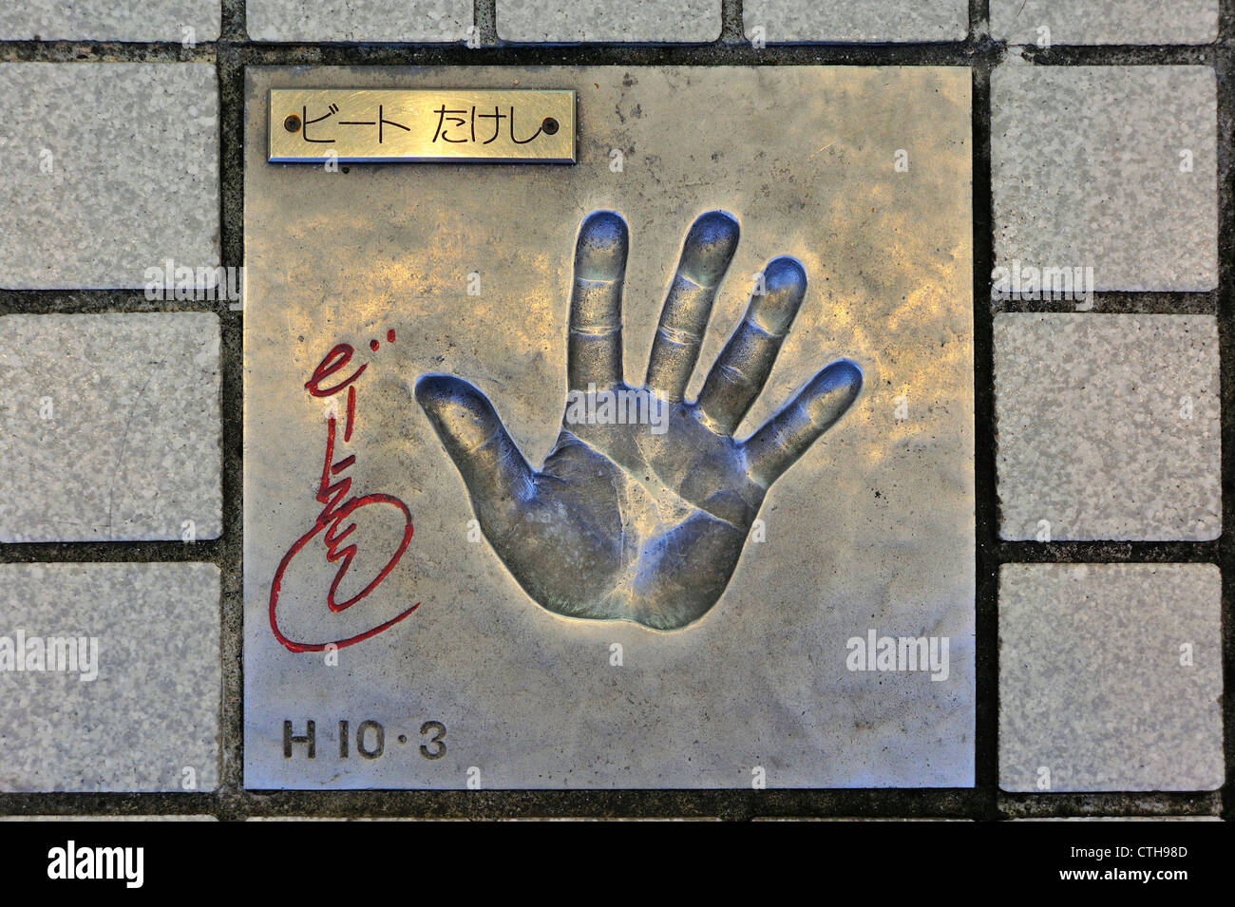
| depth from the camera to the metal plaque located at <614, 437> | 504 mm. |
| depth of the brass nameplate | 504 mm. |
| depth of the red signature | 509 mm. |
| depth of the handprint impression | 503 mm. |
